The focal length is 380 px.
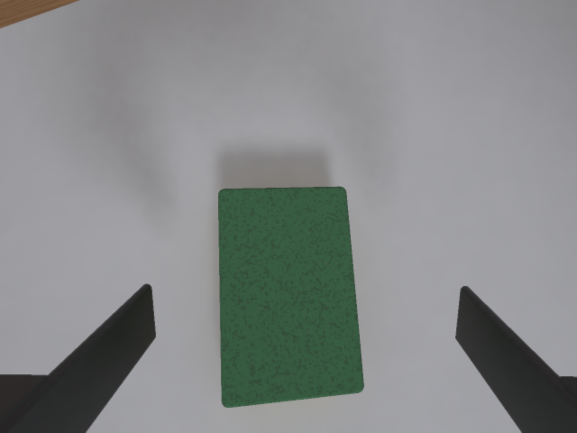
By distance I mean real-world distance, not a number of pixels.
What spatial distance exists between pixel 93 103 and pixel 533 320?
0.810ft

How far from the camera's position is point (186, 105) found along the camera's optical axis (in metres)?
0.198

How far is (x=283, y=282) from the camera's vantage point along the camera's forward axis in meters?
0.157

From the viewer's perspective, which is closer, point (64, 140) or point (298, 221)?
point (298, 221)

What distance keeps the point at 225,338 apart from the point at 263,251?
0.121 feet

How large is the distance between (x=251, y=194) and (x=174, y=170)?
0.049m

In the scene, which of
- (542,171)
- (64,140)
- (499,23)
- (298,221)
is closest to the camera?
(298,221)

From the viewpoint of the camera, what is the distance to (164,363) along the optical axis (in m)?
0.170

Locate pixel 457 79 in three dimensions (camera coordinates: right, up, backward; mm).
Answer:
(99, 80, -218)

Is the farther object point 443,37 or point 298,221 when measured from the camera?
point 443,37

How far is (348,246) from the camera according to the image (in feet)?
0.533

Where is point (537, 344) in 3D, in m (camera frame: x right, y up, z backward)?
(0.127, -0.065, -0.188)

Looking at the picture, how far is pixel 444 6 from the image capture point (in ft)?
0.752

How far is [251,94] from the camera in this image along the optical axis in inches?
7.99

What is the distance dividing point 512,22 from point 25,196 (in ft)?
0.941

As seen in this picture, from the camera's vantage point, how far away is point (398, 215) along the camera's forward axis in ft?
0.643

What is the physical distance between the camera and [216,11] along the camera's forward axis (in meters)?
0.212
